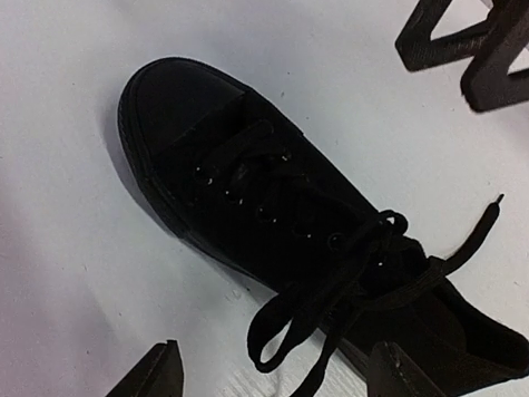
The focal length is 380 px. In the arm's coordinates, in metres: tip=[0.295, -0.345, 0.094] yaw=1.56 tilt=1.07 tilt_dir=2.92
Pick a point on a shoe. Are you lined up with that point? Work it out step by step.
Shoe: pixel (228, 173)
Where the gripper would land if it went straight down: (216, 370)
Gap right in the picture ≈ -0.010 m (measured in the arm's xy plane; from this camera angle, the point appears right of the landing spot)
Gap up in the picture ≈ 0.081 m
Picture right, in the arm's axes = (cos(yaw), sin(yaw)) = (cos(1.56), sin(1.56)) = (0.011, 1.000)
Picture up, in the arm's axes = (-sin(yaw), cos(yaw)) = (-1.000, 0.011)
Move = gap right × picture right + gap up × picture up = -0.010 × (0.011, 1.000) + 0.081 × (-1.000, 0.011) = (-0.081, -0.009) m
New position = tip + move = (0.295, -0.345) + (-0.081, -0.009) = (0.214, -0.354) m
Length of the move = √((-0.081)² + (-0.009)²) = 0.081 m
Lined up (within 0.02 m)? 0.081 ≥ 0.02, so no
